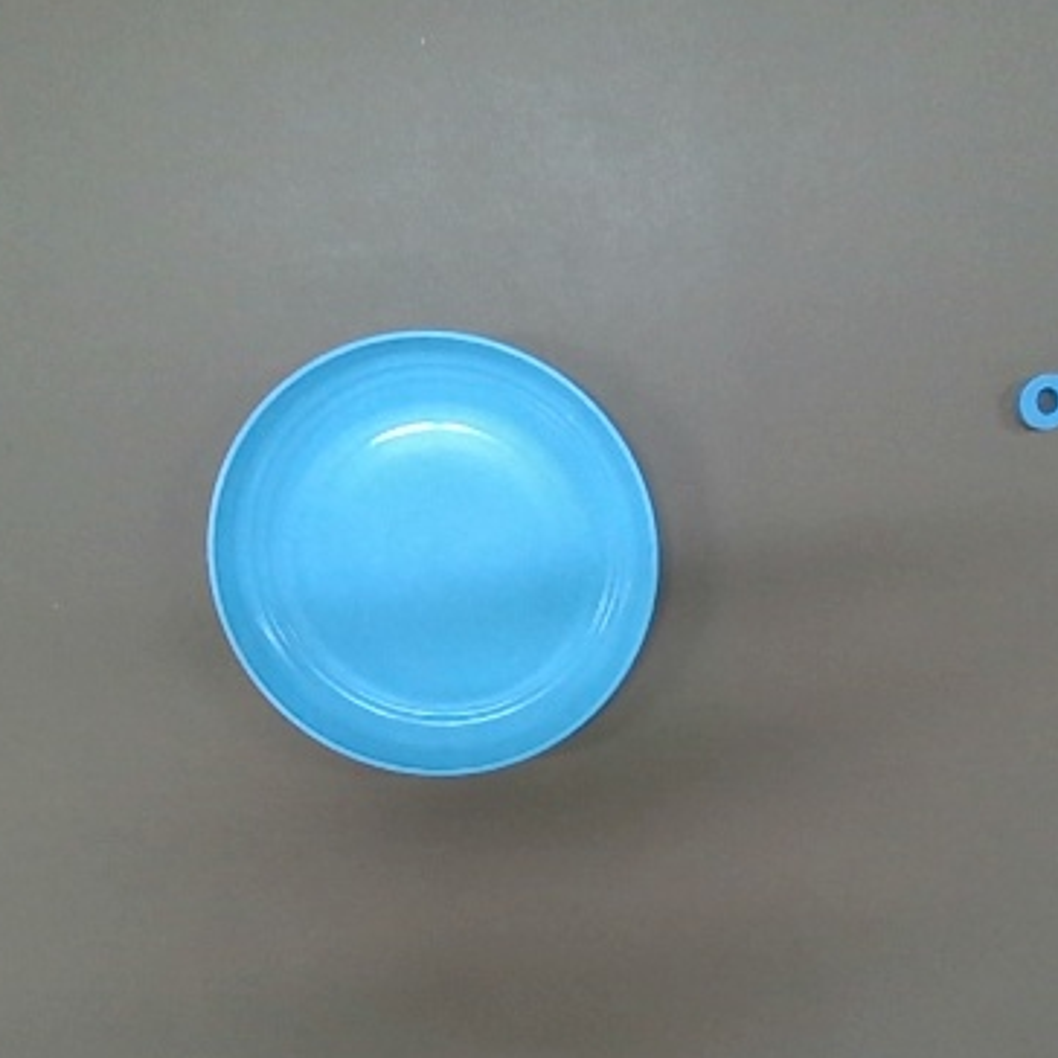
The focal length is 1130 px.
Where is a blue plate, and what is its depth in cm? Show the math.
Pixel: (434, 539)
Edges: (210, 553), (655, 553)
Size in pixels = 655 − 210 = 445 px
Real size ≈ 19.5 cm
Distance from the camera = focal length × real size ÷ size in pixels = 1130 × 19.5 ÷ 445 = 49.5 cm
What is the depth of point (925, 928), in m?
0.569
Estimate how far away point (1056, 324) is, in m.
0.493
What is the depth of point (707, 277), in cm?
48.7
